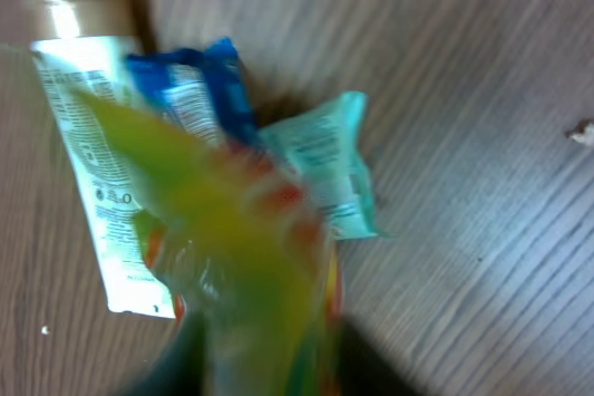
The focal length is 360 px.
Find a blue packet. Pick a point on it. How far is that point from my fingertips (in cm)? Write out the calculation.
Where the fingertips would meet: pixel (271, 332), depth ≈ 9.5 cm
Blue packet: pixel (187, 78), depth ≈ 17.3 cm
Forward = object depth - fingertip depth = 17.3 - 9.5 = 7.8 cm
Right of the fingertips ≈ -4.0 cm
Down from the fingertips ≈ -9.2 cm
Straight-line distance = sqrt(forward^2 + right^2 + down^2) = sqrt(7.8^2 + (-4.0)^2 + (-9.2)^2) = 12.7 cm
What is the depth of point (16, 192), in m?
0.26
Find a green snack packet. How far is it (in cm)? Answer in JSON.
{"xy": [311, 141], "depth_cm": 18.3}
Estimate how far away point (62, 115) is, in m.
0.19
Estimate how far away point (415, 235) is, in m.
0.22
